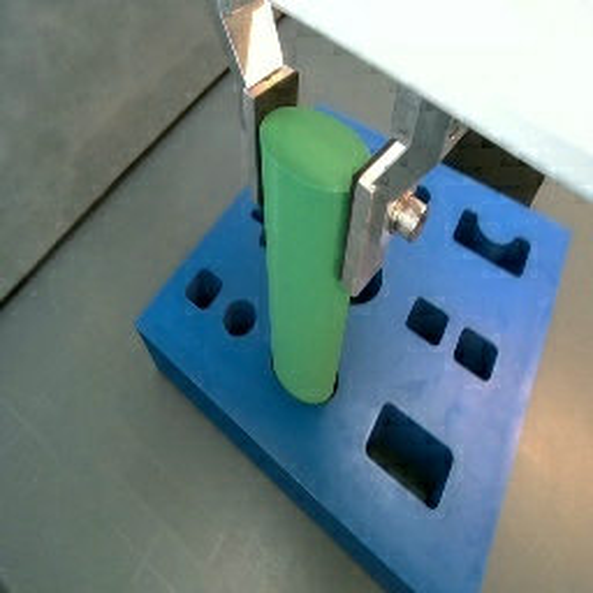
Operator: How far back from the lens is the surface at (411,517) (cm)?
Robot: 18.6 cm.
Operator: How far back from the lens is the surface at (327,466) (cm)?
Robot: 19.9 cm.
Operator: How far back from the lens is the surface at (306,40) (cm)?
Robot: 49.7 cm.
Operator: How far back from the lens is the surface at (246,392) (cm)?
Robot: 22.0 cm.
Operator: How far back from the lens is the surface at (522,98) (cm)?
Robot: 6.3 cm.
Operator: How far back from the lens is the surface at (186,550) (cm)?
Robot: 22.7 cm.
